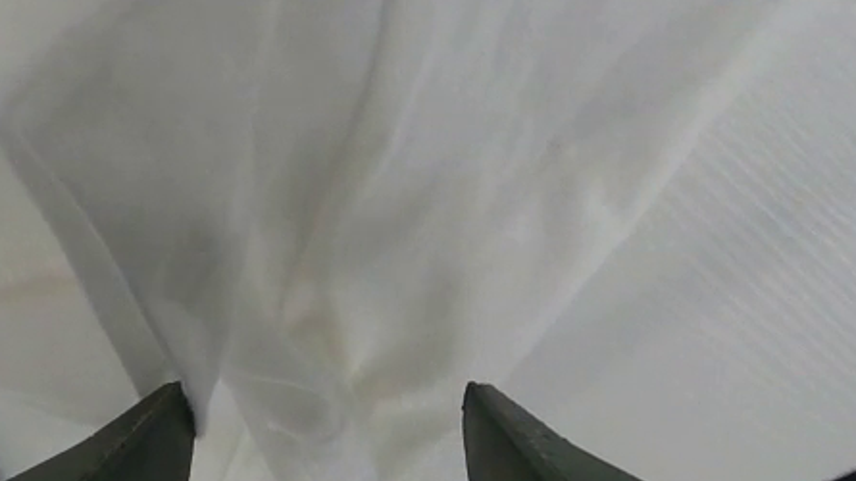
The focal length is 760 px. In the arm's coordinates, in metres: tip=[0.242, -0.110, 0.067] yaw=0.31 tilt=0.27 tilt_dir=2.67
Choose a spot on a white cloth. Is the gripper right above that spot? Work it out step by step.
White cloth: pixel (370, 87)
Where the gripper would land: (361, 263)
Offset right in the picture: about 0.001 m
Offset up in the picture: about 0.045 m
Picture right, in the arm's axes = (cos(yaw), sin(yaw)) = (cos(0.31), sin(0.31)) = (0.952, 0.305)
Picture up, in the arm's axes = (-sin(yaw), cos(yaw)) = (-0.305, 0.952)
Move = offset right * picture right + offset up * picture up = 0.001 * (0.952, 0.305) + 0.045 * (-0.305, 0.952) = (-0.013, 0.043) m
Target = tip + move = (0.242, -0.110) + (-0.013, 0.043) = (0.229, -0.067) m
Distance to move = sqrt((-0.013)^2 + 0.043^2) = 0.045 m
Lined up (within 0.02 m)? 0.045 >= 0.02, so no
